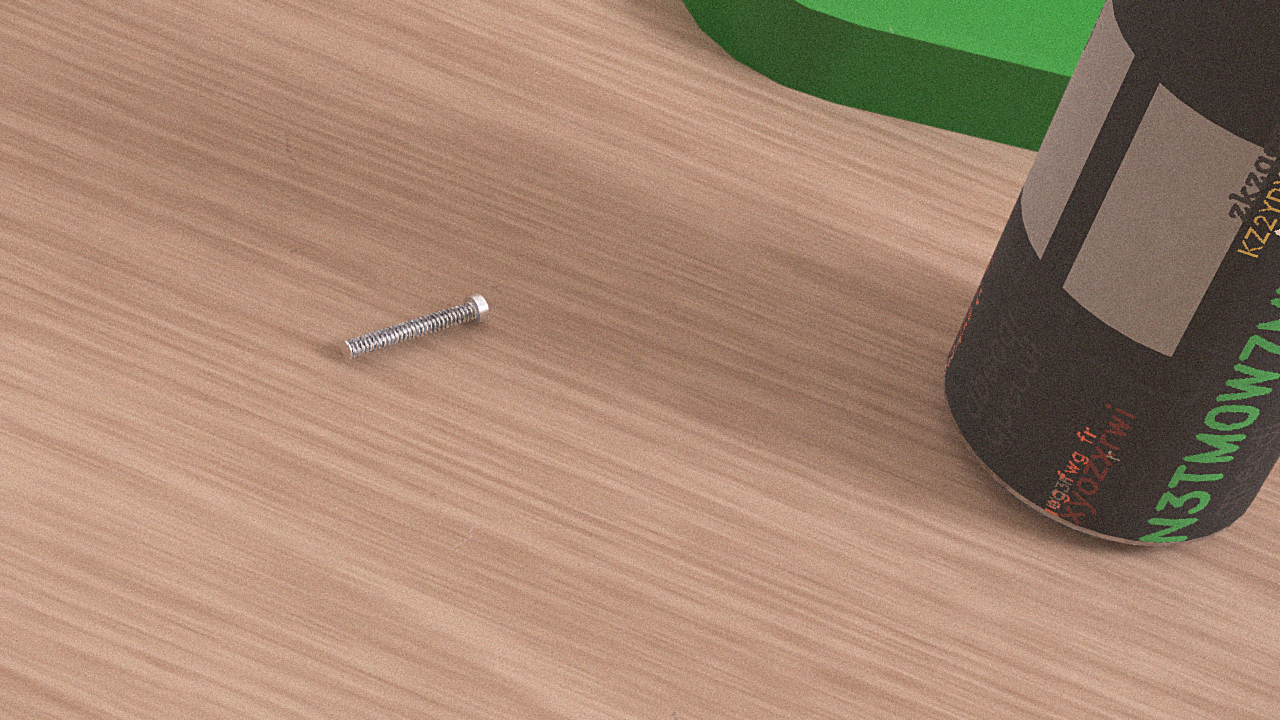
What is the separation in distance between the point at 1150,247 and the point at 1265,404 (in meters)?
0.034

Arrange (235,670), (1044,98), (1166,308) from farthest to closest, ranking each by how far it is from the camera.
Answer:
1. (1044,98)
2. (1166,308)
3. (235,670)

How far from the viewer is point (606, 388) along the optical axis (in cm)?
37.8

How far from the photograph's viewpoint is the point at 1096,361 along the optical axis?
0.356 meters

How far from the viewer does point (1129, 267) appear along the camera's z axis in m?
0.345

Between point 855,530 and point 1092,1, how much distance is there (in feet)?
0.535

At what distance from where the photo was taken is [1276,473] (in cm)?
40.1

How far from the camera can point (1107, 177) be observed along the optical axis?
342mm

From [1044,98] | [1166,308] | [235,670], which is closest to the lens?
[235,670]

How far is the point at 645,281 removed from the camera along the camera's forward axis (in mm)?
399

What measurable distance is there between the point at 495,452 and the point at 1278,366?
0.372ft

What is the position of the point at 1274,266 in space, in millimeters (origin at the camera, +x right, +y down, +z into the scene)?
(87, -13, 337)

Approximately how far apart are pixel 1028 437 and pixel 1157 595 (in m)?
0.032

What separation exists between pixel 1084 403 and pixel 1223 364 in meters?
0.022

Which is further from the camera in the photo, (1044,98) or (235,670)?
(1044,98)

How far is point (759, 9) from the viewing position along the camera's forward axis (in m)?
0.441

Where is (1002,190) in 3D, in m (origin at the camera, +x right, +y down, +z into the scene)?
(0.065, -0.030, 0.440)

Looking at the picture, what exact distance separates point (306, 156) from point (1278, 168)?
15.8 centimetres

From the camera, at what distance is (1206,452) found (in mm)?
362

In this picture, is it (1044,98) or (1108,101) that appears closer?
(1108,101)

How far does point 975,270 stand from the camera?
0.421 m

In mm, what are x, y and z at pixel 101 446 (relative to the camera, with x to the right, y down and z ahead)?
(-75, 12, 345)
